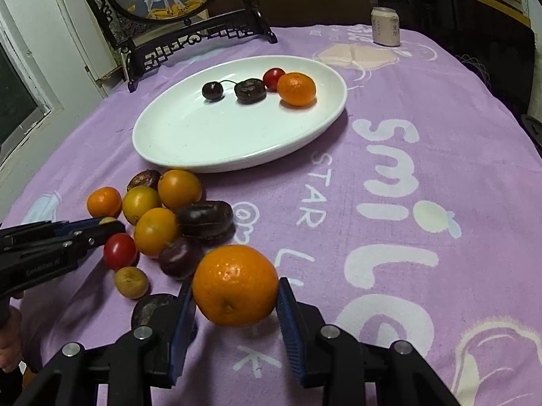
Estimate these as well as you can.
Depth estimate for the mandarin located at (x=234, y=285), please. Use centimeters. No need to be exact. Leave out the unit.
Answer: 10
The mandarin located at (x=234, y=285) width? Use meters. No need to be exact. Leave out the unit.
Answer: 0.04
